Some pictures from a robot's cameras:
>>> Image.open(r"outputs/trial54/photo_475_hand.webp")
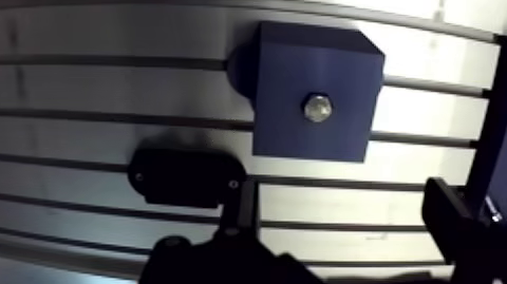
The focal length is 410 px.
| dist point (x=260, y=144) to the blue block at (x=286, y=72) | 50 millimeters |
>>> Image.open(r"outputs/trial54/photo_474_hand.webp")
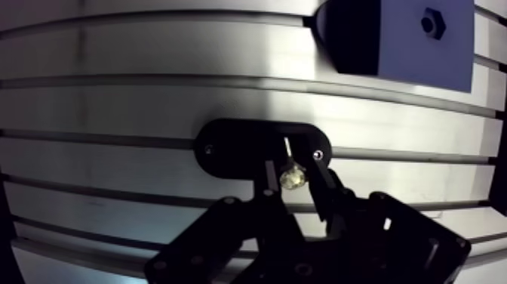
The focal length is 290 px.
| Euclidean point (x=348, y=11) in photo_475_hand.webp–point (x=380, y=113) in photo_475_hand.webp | 88 millimeters |
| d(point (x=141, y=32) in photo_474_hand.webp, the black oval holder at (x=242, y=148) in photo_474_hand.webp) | 119 millimeters |
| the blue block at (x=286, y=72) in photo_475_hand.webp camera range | 234 millimeters |
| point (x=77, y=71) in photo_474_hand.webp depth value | 209 millimeters |
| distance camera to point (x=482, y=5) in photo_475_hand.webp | 272 millimeters |
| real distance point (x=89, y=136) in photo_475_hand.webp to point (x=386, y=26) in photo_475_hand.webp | 263 millimeters |
